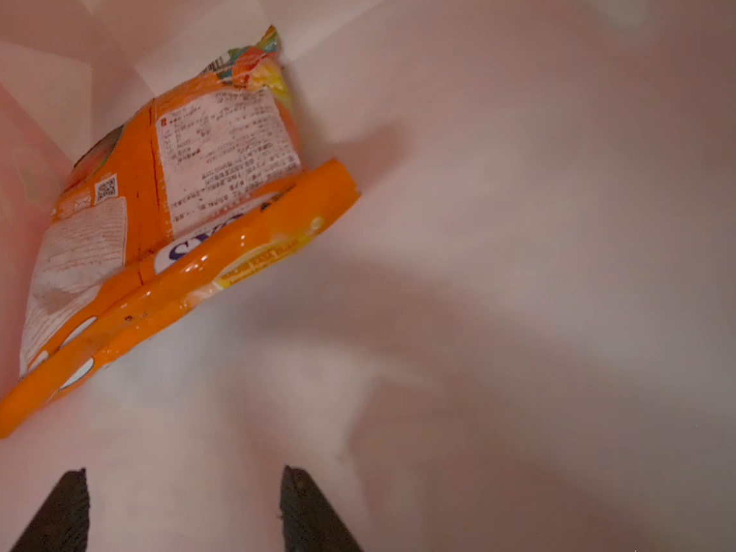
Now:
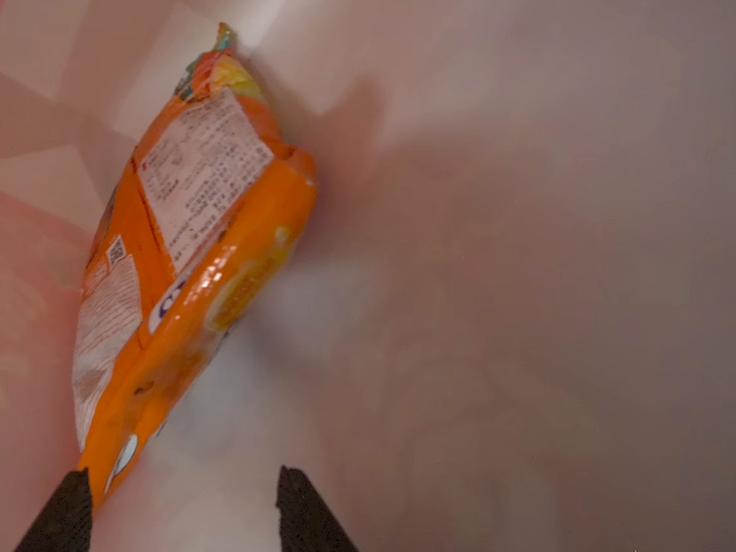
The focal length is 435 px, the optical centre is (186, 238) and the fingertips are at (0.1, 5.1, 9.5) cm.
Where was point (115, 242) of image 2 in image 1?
[107, 179]
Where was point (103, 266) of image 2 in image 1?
[86, 197]
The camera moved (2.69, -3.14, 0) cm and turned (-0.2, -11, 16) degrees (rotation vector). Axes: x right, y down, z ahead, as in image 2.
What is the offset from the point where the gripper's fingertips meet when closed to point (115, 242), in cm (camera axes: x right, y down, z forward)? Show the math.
In image 1: (107, 179)
Lens distortion: small, but non-square pixels can throw off triangulation
Depth ≈ 18.6 cm
Right of the camera = (x - centre x) * depth / focal length = (115 - 186) * 18.6 / 435 = -3.0 cm
Down from the camera = (y - centre y) * depth / focal length = (242 - 238) * 18.6 / 435 = 0.2 cm
Offset = (right, down, depth) - fingertips = (-3.0, 0.2, 18.6) - (0.1, 5.1, 9.5) = (-3.1, -4.9, 9.1) cm
Between the fingers? no
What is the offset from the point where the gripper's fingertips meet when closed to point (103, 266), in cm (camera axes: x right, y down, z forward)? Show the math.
In image 1: (86, 197)
Lens distortion: small
Corrected for the turn = (86, 197) rotated by (0.2, 11, -16) degrees = (163, 214)
Parallax in x = 163 - 103 = 60 px
Pixels from centre = 163 - 186 = -23 px
Depth = (focal length * move right - pixels from centre * move ahead) / parallax = (435 * 2.69 - (-23) * 0) / 60 = (1170.15 - 0) / 60 = 1170.15 / 60 = 19.5 cm
Right of the camera = (x - centre x) * depth / focal length = (103 - 186) * 19.5 / 435 = -3.7 cm
Down from the camera = (y - centre y) * depth / focal length = (266 - 238) * 19.5 / 435 = 1.3 cm
Offset = (right, down, depth) - fingertips = (-3.7, 1.3, 19.5) - (0.1, 5.1, 9.5) = (-3.8, -3.8, 10.0) cm
Between the fingers? no
